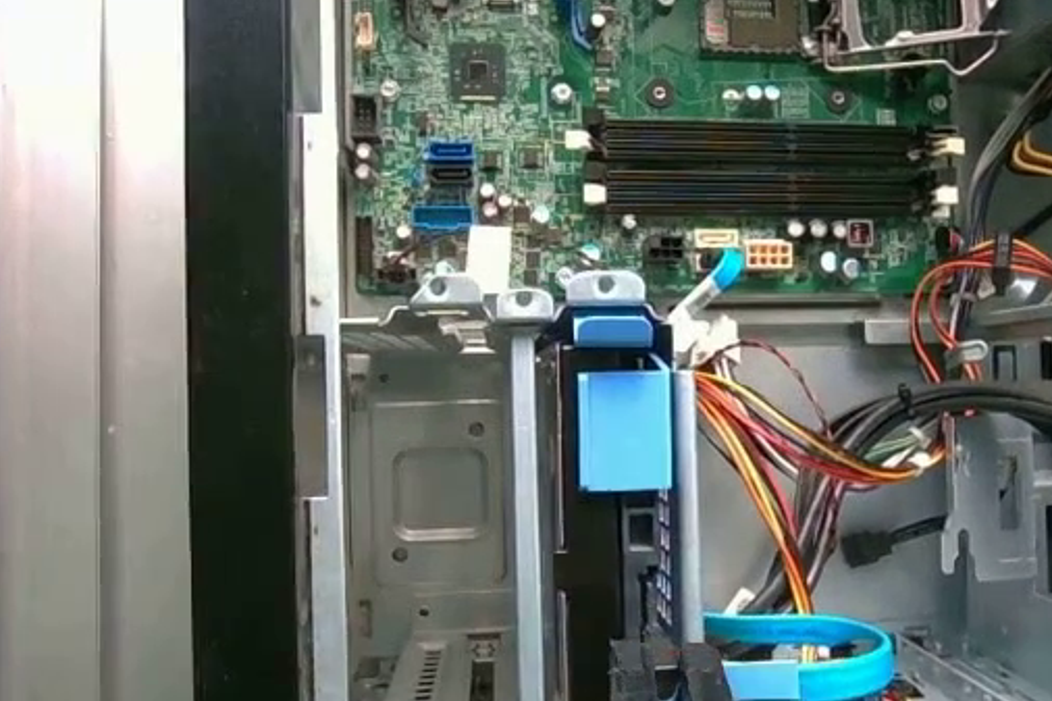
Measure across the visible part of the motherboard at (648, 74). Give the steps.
Physical size ≈ 24.0 cm
Opposite edges: (352, 74), (947, 74)
Size in the image = 947 - 352 = 595 px
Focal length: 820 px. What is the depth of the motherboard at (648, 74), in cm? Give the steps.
Depth = focal length * physical size / size in the image = 820 * 24.0 / 595 = 33.1 cm
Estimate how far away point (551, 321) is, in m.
0.18
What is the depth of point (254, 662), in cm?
15.2
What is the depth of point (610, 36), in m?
0.32
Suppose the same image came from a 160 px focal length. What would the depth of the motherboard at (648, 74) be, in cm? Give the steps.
Depth = focal length * physical size / size in the image = 160 * 24.0 / 595 = 6.5 cm
